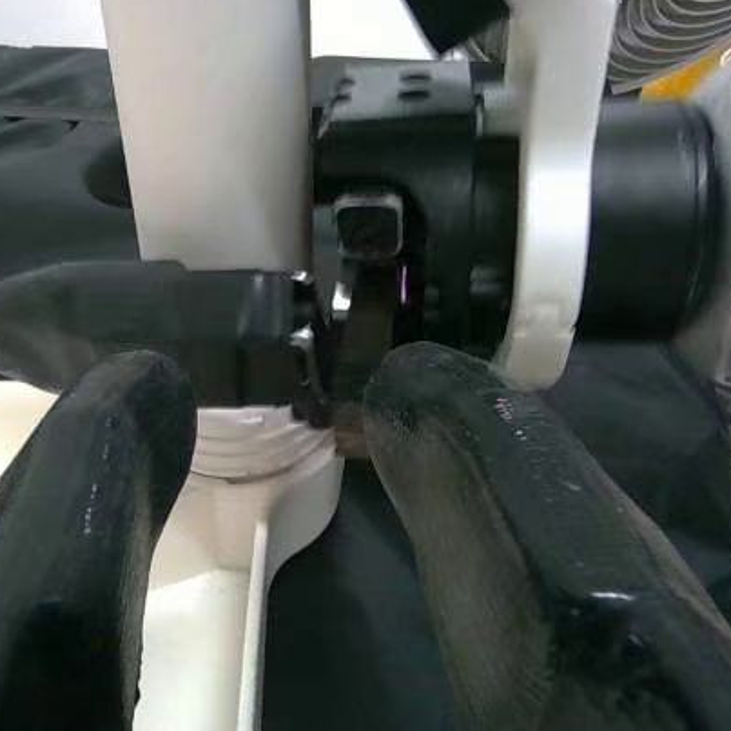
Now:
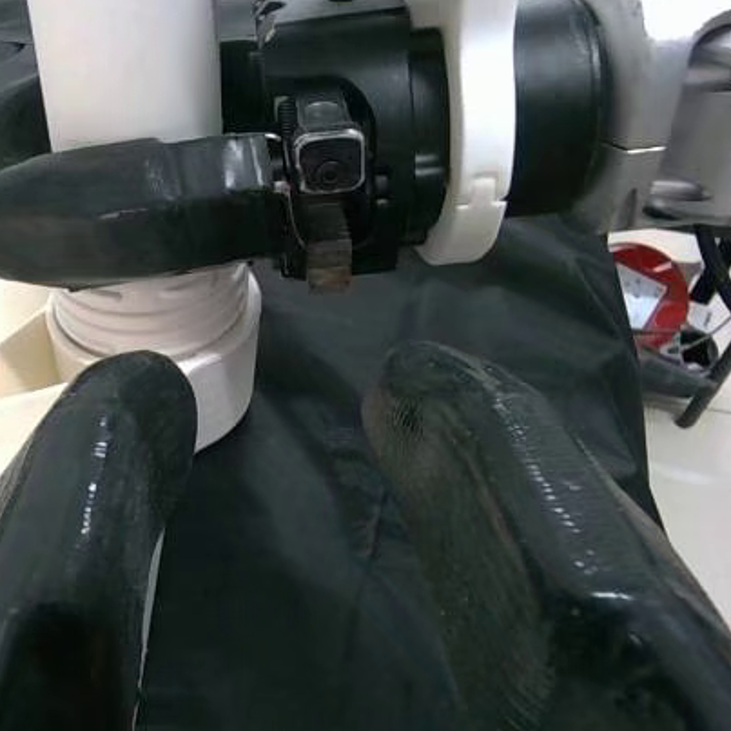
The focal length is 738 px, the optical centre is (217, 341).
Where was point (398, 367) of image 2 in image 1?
on the gripper
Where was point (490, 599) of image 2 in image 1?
on the gripper
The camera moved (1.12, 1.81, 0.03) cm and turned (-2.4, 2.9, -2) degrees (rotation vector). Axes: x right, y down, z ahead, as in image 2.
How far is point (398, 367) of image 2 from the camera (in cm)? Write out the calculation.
Same point in image 1: it moves with the camera, so can't triangulate
Depth ≈ 9.3 cm
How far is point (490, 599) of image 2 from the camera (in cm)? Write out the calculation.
Same point in image 1: it moves with the camera, so can't triangulate
Depth ≈ 6.5 cm
